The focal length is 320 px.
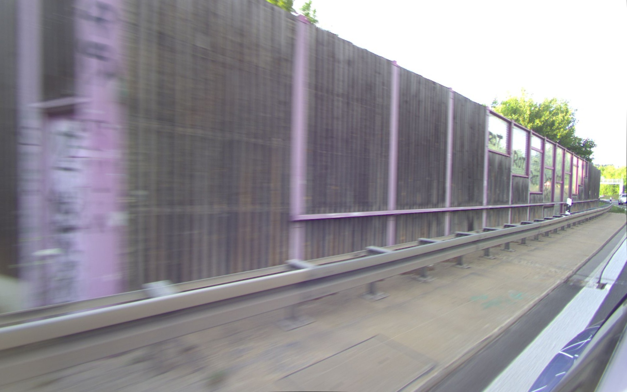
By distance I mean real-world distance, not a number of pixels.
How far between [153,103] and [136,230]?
3.46ft

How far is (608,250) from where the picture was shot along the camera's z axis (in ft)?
28.5

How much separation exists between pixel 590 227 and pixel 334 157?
14.2 metres

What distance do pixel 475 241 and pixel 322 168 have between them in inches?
128

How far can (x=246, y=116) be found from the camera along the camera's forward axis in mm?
3455

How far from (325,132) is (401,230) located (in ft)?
7.50

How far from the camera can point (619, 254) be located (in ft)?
26.3

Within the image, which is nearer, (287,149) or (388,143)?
(287,149)

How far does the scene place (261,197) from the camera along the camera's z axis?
12.0 feet

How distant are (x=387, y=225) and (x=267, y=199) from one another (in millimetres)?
2389

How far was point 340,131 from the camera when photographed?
14.6 ft

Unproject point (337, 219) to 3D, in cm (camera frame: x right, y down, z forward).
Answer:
(39, 36, 446)

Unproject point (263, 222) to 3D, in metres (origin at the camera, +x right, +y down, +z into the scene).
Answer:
(-0.52, 0.32, 3.64)

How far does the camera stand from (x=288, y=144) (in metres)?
3.86

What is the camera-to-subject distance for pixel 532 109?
23.0 metres

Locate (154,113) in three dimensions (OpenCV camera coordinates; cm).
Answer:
(-135, -66, 282)

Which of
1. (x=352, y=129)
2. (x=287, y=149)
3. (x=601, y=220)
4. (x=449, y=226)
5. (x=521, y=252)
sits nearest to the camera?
(x=287, y=149)

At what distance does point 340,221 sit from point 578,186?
18953mm

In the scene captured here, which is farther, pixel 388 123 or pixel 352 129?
pixel 388 123

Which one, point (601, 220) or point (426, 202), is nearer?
point (426, 202)

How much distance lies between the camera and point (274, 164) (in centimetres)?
374

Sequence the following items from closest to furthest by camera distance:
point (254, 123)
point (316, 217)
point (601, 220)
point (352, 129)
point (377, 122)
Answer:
point (254, 123), point (316, 217), point (352, 129), point (377, 122), point (601, 220)

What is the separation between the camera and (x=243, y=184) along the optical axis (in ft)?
11.3
